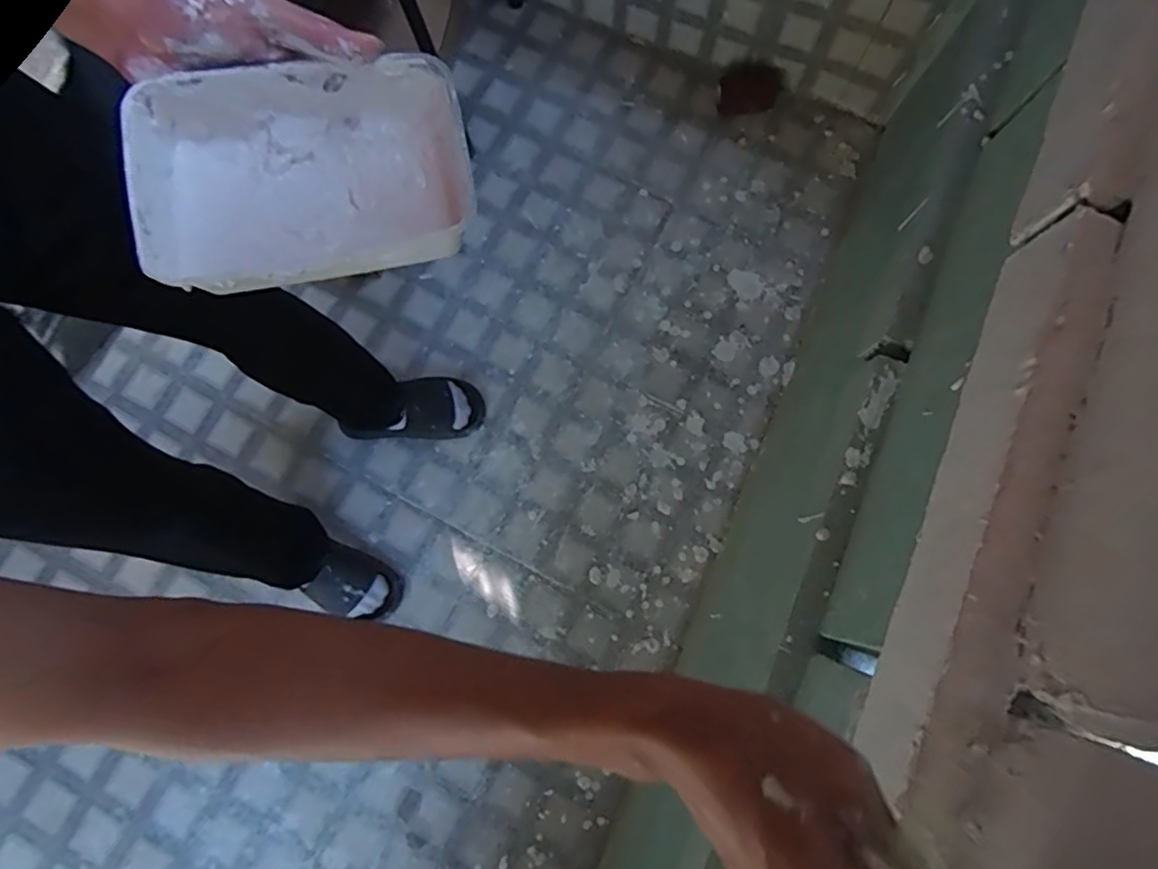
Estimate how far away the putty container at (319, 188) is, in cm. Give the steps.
Edges: (127, 193), (468, 149)
Physical size ≈ 18.7 cm
Apparent size = √((468 - 127)² + (193 - 149)²) = 344 px
Focal length ≈ 630 px
Distance from the camera = focal length × physical size / apparent size = 630 × 18.7 / 344 = 34.2 cm
